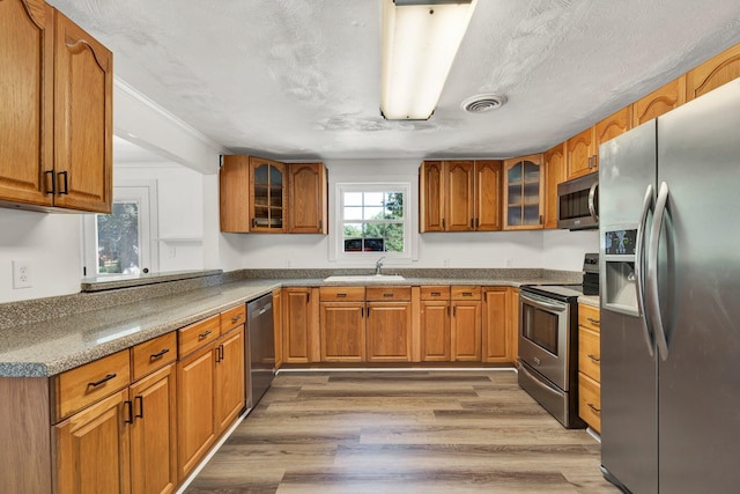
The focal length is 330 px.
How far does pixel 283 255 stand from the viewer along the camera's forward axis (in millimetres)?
4062

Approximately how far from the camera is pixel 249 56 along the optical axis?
1778 millimetres

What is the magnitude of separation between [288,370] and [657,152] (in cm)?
334

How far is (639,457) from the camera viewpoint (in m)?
1.55

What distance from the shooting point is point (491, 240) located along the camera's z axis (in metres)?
4.01

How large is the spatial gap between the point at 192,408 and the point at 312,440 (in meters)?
0.82

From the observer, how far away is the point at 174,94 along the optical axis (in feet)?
7.22

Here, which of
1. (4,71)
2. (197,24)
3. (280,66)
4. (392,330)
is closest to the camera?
(4,71)

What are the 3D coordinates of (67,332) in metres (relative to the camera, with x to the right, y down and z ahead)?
(-1.25, 0.35, 1.38)

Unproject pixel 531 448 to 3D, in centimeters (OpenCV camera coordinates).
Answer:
(102, 127, 211)

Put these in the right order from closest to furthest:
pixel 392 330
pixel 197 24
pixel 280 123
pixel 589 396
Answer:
pixel 197 24 → pixel 589 396 → pixel 280 123 → pixel 392 330

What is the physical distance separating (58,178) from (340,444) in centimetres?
203

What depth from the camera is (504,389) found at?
117 inches

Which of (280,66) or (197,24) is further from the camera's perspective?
(280,66)

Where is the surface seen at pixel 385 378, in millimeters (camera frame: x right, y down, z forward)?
(151, 1274, 3230)

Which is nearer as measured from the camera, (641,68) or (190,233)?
(641,68)

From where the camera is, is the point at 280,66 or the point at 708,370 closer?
the point at 708,370

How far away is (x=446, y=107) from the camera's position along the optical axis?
95.9 inches

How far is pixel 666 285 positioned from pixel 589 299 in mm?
931

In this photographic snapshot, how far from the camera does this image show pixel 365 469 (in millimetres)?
1916

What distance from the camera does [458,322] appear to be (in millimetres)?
3426

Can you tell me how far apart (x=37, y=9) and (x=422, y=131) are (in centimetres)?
242

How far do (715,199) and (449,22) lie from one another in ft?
3.89
